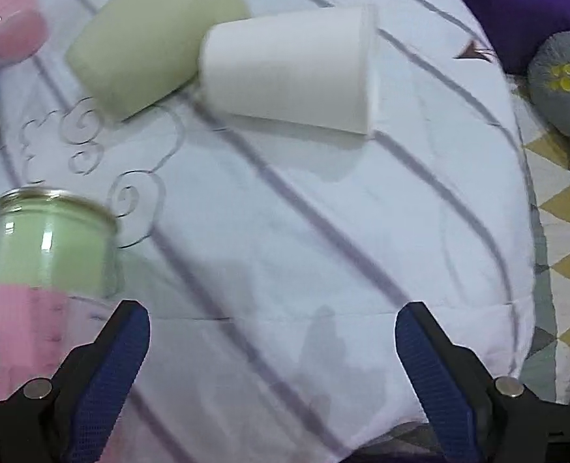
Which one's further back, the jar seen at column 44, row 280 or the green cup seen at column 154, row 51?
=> green cup
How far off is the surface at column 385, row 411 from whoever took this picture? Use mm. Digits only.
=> 173
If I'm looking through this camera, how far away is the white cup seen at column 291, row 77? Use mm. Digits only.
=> 179
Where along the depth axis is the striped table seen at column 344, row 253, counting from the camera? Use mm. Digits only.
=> 193
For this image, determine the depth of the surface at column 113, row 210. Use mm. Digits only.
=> 212
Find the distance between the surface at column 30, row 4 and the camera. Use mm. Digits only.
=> 250
